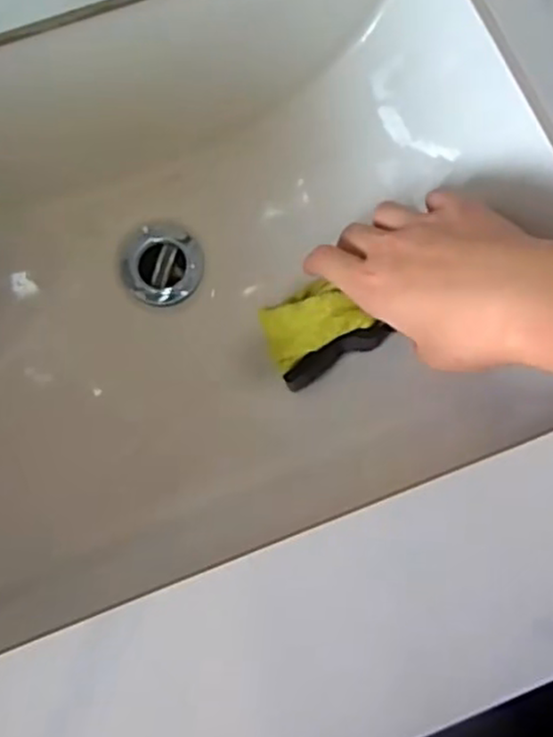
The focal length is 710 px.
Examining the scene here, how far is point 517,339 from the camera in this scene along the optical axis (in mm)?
303

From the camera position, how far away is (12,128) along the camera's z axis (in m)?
0.473

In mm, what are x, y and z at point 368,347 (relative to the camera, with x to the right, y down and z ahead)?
(57, -16, 440)

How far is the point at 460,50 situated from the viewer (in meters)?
0.418

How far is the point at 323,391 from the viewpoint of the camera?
0.442 m

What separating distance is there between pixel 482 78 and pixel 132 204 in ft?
0.847

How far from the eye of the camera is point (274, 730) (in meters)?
0.303

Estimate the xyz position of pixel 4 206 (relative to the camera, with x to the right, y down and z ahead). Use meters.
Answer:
(-0.194, -0.118, 0.495)

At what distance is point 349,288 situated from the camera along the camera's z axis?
38.9 centimetres

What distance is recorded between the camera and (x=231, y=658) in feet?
1.020

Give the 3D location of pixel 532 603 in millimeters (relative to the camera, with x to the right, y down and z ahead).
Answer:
(111, 99, 316)

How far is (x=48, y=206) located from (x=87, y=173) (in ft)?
0.122

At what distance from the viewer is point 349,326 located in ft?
1.395

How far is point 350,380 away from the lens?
438 mm
